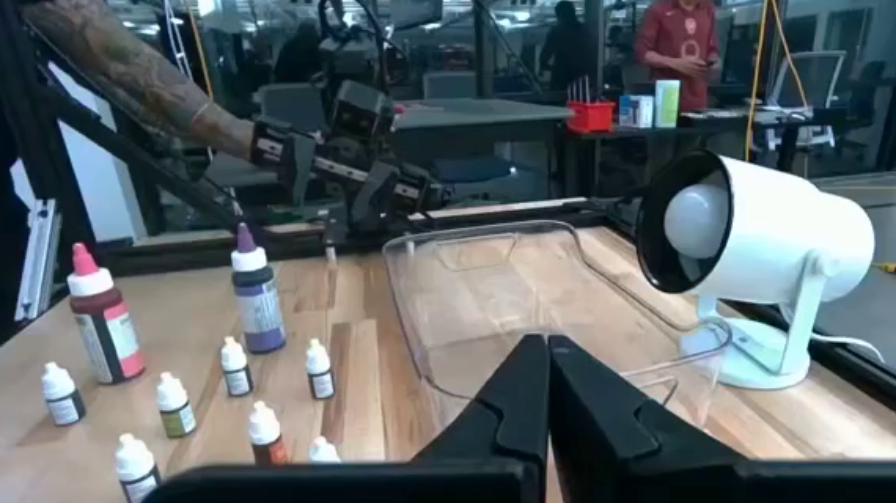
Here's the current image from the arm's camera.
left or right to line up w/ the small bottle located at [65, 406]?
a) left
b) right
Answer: a) left
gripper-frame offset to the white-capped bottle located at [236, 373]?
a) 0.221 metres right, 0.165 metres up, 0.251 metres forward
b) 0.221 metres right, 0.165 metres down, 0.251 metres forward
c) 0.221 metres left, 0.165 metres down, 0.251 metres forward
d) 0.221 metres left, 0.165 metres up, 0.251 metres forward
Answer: c) 0.221 metres left, 0.165 metres down, 0.251 metres forward
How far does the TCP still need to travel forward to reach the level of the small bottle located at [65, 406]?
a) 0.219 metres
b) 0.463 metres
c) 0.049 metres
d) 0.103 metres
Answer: a) 0.219 metres
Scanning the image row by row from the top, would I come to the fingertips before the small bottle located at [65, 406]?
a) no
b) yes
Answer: b) yes
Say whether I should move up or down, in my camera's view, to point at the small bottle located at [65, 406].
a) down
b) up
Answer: a) down
